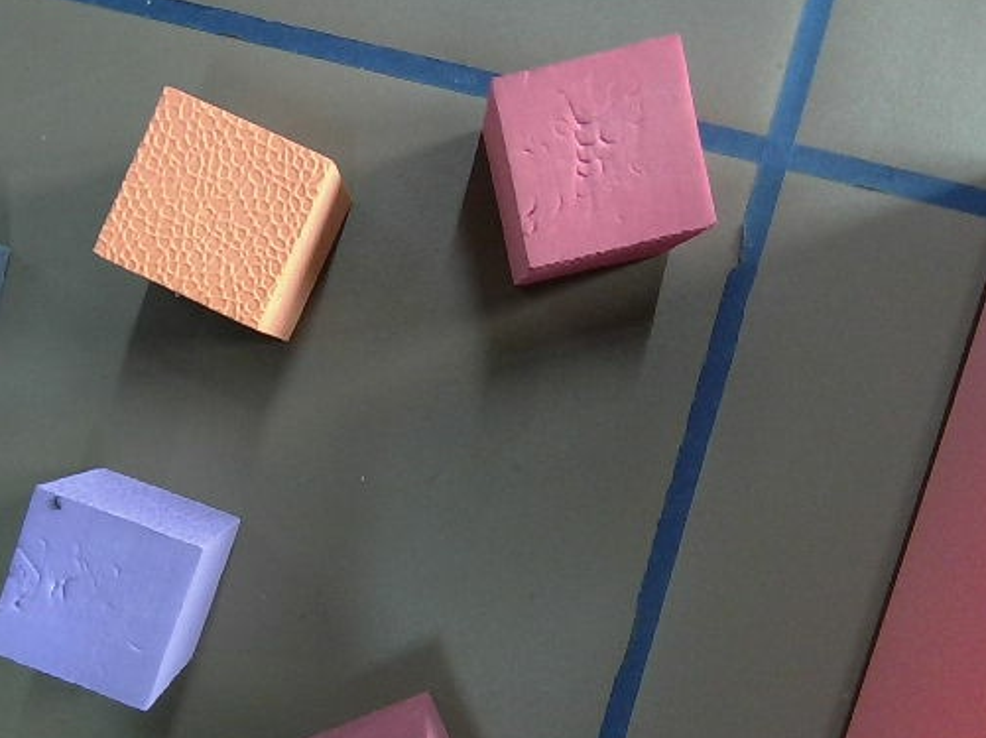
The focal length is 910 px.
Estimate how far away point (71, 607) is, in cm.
30.2
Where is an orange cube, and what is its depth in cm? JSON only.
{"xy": [229, 213], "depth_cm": 29.1}
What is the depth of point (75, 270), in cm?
35.5
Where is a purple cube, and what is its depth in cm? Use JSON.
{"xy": [121, 557], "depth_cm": 30.0}
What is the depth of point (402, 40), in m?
0.342
